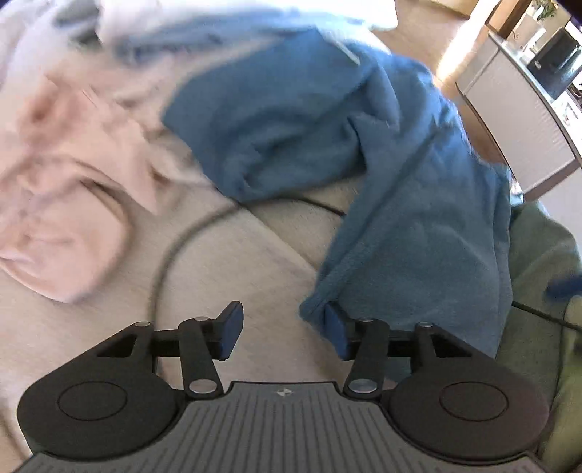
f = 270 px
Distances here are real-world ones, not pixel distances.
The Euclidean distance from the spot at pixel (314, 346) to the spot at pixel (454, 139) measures 242 millimetres.
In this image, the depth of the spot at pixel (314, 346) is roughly 174 millimetres.
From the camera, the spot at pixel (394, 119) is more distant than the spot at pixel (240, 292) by 32 millimetres.
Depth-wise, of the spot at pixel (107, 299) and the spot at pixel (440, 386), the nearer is the spot at pixel (440, 386).
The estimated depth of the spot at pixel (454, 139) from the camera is 225 millimetres.
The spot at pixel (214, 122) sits 180 millimetres from the camera.
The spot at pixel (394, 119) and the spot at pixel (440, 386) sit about 221 millimetres from each other.
